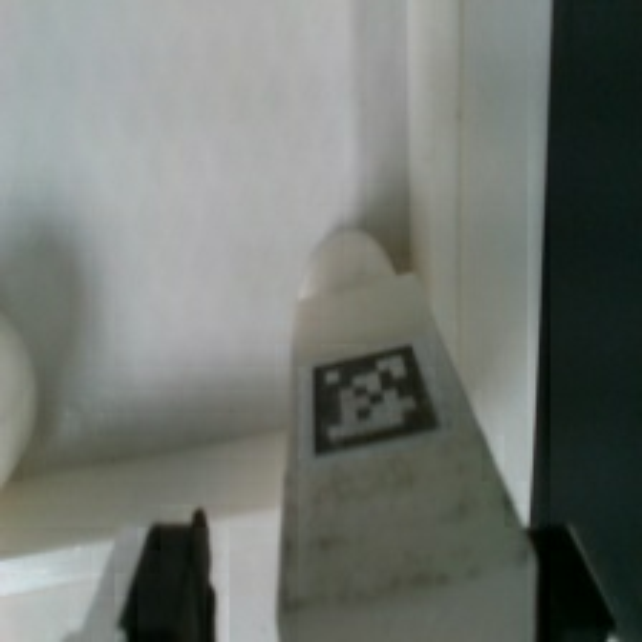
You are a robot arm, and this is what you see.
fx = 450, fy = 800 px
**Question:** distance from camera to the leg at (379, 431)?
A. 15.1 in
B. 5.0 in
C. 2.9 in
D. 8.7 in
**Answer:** C

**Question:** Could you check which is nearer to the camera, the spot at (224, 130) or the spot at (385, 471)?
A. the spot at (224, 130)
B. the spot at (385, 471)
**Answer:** B

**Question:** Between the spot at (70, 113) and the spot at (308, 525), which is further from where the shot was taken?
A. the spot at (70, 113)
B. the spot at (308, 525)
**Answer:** A

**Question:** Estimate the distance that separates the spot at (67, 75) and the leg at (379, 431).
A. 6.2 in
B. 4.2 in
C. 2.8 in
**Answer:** B

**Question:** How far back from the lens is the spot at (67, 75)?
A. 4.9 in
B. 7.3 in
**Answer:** A

